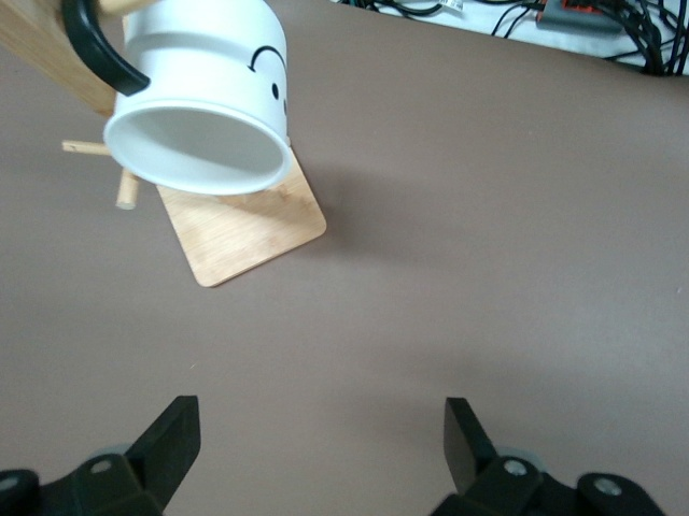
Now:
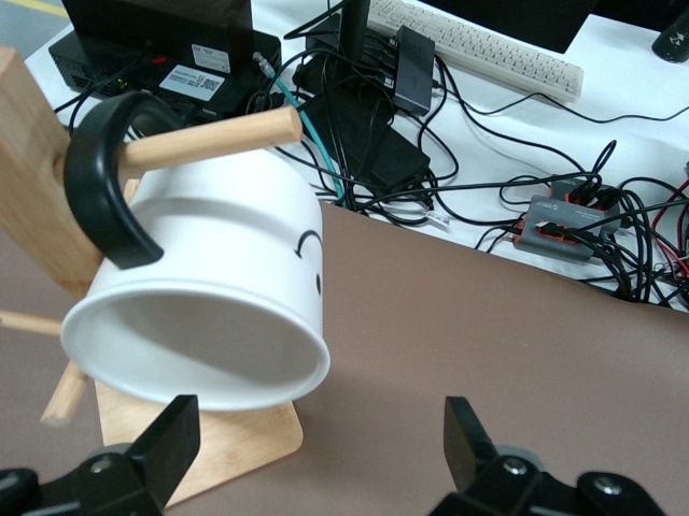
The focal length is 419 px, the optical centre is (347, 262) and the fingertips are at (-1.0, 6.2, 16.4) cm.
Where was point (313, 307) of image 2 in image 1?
[271, 112]
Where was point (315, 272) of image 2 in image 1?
[271, 82]
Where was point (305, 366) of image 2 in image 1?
[274, 158]
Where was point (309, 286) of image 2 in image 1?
[265, 94]
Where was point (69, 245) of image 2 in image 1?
[92, 83]
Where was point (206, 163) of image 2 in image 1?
[167, 3]
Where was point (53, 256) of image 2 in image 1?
[85, 92]
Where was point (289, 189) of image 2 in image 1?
[241, 13]
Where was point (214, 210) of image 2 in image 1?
[180, 41]
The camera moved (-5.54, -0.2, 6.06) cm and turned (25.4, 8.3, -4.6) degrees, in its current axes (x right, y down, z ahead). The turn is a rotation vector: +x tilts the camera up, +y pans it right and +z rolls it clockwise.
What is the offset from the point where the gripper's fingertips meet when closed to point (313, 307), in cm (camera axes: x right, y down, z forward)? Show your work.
In image 1: (271, 112)
Lens distortion: small
Without the rotation = (271, 112) rotated by (-25.4, -8.3, 4.6) degrees = (217, 294)
Parallax in x = 217 - 313 = -96 px
Pixels from centre = 217 - 347 = -130 px
Depth = (focal length × move right - pixels from centre × move ahead) / parallax = (419 × (-5.54) - (-130) × 6.06) / (-96) = (-2321.26 - (-787.8)) / (-96) = -1533.46 / (-96) = 16.0 cm
Right of the camera = (x - centre x) × depth / focal length = (313 - 347) × 16.0 / 419 = -1.3 cm
Down from the camera = (y - centre y) × depth / focal length = (307 - 262) × 16.0 / 419 = 1.7 cm
From the fingertips = (right, down, depth) - fingertips = (-1.3, 1.7, 16.0) - (-1.0, 6.2, 16.4) = (-0.3, -4.5, -0.4) cm
Between the fingers? no
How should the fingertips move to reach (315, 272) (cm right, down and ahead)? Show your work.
In image 1: (271, 82)
Lens distortion: small
Without the rotation = (271, 82) rotated by (-25.4, -8.3, 4.6) degrees = (222, 268)
Parallax in x = 222 - 315 = -93 px
Pixels from centre = 222 - 347 = -125 px
Depth = (focal length × move right - pixels from centre × move ahead) / parallax = (419 × (-5.54) - (-125) × 6.06) / (-93) = (-2321.26 - (-757.5)) / (-93) = -1563.76 / (-93) = 16.8 cm
Right of the camera = (x - centre x) × depth / focal length = (315 - 347) × 16.8 / 419 = -1.3 cm
Down from the camera = (y - centre y) × depth / focal length = (272 - 262) × 16.8 / 419 = 0.4 cm
From the fingertips = (right, down, depth) - fingertips = (-1.3, 0.4, 16.8) - (-1.0, 6.2, 16.4) = (-0.3, -5.8, 0.4) cm
Between the fingers? no
